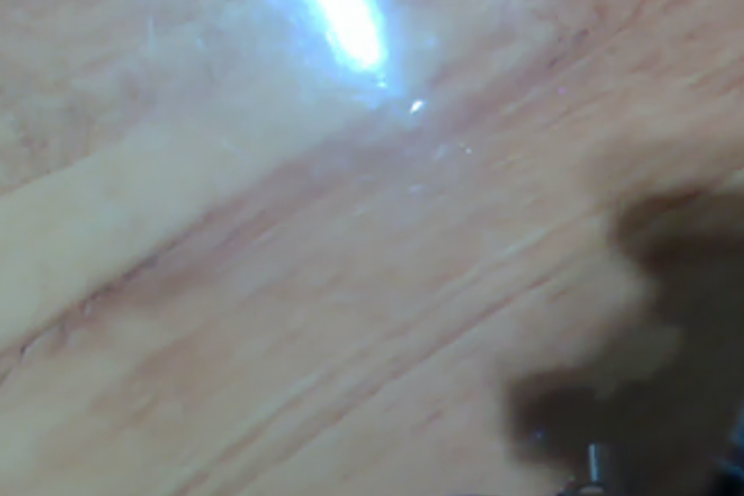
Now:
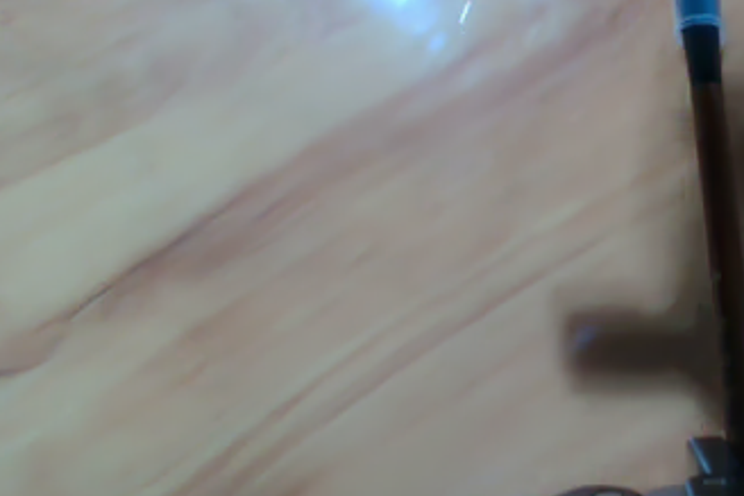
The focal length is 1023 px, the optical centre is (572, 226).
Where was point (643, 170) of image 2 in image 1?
[611, 195]
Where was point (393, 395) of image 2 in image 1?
[355, 431]
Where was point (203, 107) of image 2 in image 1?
[169, 129]
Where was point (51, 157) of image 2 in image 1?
[10, 179]
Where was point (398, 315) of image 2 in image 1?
[362, 345]
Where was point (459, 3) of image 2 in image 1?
[428, 27]
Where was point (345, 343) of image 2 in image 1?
[306, 375]
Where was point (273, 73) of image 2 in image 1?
[242, 95]
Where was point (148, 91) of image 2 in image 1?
[115, 113]
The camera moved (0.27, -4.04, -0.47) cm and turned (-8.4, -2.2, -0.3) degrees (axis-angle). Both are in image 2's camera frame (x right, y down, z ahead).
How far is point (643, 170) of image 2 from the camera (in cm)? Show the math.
In image 1: (611, 195)
Lens distortion: small
With the camera's turn undone = (611, 195) rotated by (8.4, 2.2, 0.3) degrees = (652, 43)
Parallax in y = 43 - 170 = -127 px
Pixels from centre = 43 - 226 = -183 px
Depth = (focal length * move down - pixels from centre * move ahead) / parallax = (1023 * (-4.04) - (-183) * (-0.47)) / (-127) = (-4132.92 - 86.01) / (-127) = -4218.93 / (-127) = 33.2 cm
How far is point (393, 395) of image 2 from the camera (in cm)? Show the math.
In image 1: (355, 431)
Lens distortion: small
With the camera's turn undone = (355, 431) rotated by (8.4, 2.2, 0.3) degrees = (399, 276)
Parallax in y = 276 - 395 = -119 px
Pixels from centre = 276 - 226 = 50 px
Depth = (focal length * move down - pixels from centre * move ahead) / parallax = (1023 * (-4.04) - 50 * (-0.47)) / (-119) = (-4132.92 - (-23.5)) / (-119) = -4109.42 / (-119) = 34.5 cm
